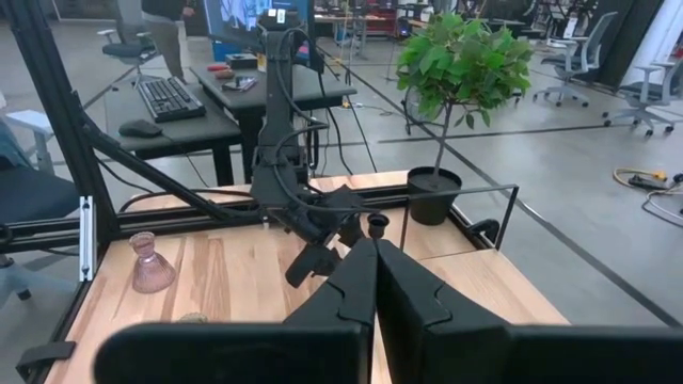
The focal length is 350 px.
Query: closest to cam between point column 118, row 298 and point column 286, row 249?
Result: It looks like point column 118, row 298 is nearer.
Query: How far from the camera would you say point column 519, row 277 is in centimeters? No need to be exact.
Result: The depth is 59 cm.
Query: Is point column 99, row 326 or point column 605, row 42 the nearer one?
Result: Point column 99, row 326, I think.
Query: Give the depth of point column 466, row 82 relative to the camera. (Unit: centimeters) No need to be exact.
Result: Approximately 56 cm.
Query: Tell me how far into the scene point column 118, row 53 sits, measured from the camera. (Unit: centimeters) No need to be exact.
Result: It's roughly 436 cm from the lens.
